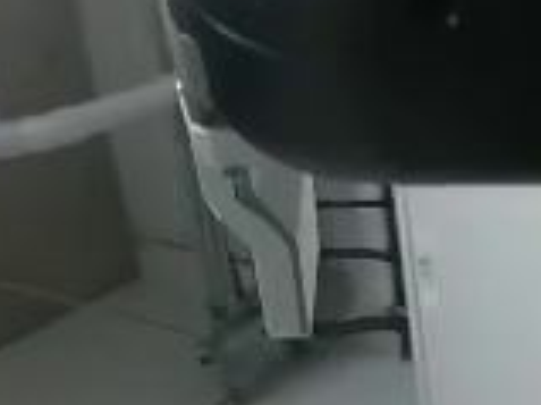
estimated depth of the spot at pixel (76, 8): 8.5 ft.
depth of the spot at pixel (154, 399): 7.2 ft.
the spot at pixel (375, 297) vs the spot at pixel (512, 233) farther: The spot at pixel (375, 297).
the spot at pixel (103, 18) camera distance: 8.3 ft.
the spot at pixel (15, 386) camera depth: 7.7 ft.
